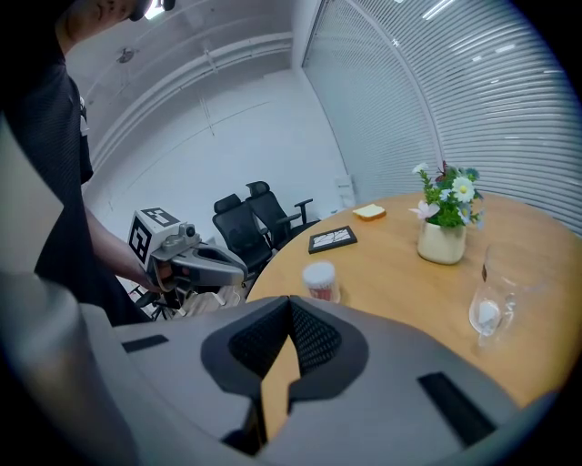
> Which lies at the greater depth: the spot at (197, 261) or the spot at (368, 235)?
spot at (368, 235)
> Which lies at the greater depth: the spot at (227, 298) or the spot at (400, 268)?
spot at (227, 298)
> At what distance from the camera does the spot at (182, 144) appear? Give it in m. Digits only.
1.45
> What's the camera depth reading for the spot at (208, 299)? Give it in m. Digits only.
1.69
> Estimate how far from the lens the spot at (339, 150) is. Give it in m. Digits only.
1.48
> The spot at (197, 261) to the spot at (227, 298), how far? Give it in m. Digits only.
1.79
